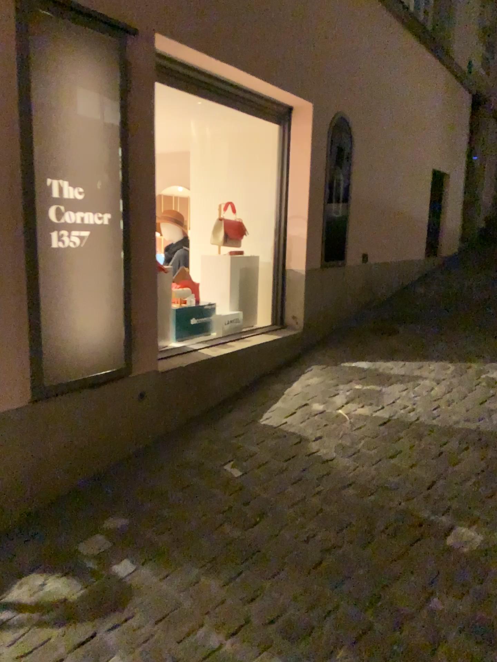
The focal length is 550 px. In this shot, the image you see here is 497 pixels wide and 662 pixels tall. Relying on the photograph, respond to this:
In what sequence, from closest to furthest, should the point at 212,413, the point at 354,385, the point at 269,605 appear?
1. the point at 269,605
2. the point at 212,413
3. the point at 354,385

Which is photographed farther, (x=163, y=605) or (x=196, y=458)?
(x=196, y=458)

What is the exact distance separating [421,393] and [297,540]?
142cm

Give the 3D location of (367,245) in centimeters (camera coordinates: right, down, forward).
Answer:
(100, -65, 455)

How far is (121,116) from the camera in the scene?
2.21m

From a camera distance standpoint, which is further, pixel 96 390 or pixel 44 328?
pixel 96 390

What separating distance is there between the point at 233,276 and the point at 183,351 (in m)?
0.94

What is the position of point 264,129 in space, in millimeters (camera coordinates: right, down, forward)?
(114, -1337, 3750)

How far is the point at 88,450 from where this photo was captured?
2.28m

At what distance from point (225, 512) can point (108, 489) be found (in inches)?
20.1

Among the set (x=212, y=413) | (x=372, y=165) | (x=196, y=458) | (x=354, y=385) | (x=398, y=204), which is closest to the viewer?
(x=196, y=458)

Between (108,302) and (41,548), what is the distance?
3.14ft

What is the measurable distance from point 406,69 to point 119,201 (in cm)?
371

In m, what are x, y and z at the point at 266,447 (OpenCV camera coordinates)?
(0.09, 0.57, 2.49)

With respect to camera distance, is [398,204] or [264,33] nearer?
[264,33]

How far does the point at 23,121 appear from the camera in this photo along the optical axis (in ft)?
6.04

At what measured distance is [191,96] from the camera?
2.98 metres

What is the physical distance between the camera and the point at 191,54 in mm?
2506

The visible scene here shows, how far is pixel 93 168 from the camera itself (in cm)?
212

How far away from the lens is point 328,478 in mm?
2221

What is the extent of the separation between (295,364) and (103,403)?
5.04ft

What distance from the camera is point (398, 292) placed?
4.96 metres

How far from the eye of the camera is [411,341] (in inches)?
152
